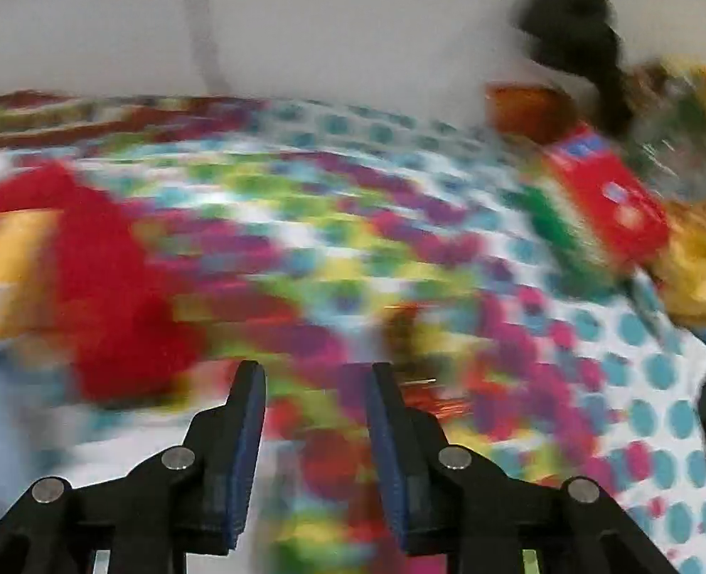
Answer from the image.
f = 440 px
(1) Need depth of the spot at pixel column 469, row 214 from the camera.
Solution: roughly 29.8 cm
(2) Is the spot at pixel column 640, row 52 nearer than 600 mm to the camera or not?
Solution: yes
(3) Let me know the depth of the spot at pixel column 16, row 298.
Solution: roughly 14.6 cm
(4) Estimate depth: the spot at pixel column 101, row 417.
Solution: roughly 16.9 cm
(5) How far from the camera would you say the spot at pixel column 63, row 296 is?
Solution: roughly 16.0 cm
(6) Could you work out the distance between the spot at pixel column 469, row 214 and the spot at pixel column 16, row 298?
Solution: roughly 27.7 cm
